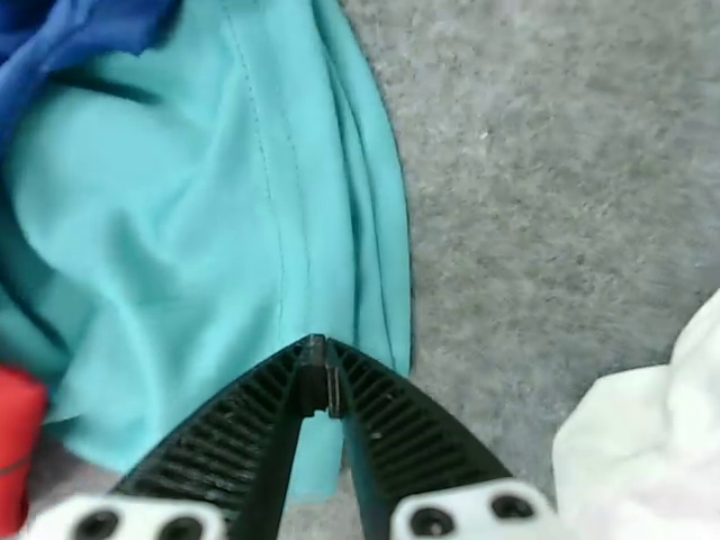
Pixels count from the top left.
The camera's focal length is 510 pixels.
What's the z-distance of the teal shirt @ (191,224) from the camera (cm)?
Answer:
12.5 centimetres.
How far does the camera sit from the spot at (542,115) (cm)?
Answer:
About 12.7 centimetres from the camera.
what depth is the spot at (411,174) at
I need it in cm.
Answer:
The depth is 13.2 centimetres.
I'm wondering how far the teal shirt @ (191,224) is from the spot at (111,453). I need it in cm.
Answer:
approx 6.5 centimetres
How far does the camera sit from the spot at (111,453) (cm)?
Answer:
It's roughly 13.6 centimetres from the lens.
